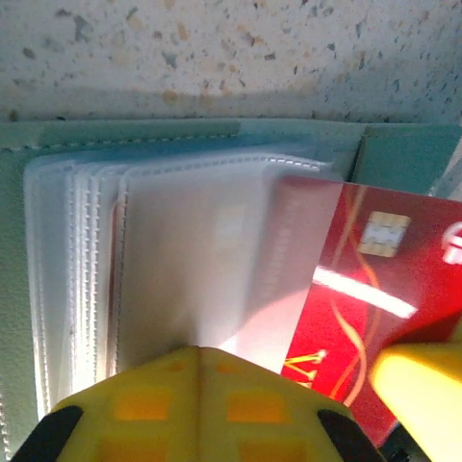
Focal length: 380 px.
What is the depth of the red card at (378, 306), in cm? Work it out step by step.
Physical span: about 3.5 cm
Opposite edges: (313, 284), (450, 331)
Apparent span = sqrt((450 - 313)^2 + (331 - 284)^2) = 145 px
Depth = focal length * physical span / apparent span = 380 * 3.5 / 145 = 9.2 cm
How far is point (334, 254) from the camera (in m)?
0.093
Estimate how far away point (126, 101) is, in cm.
6.8
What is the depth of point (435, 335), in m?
0.094
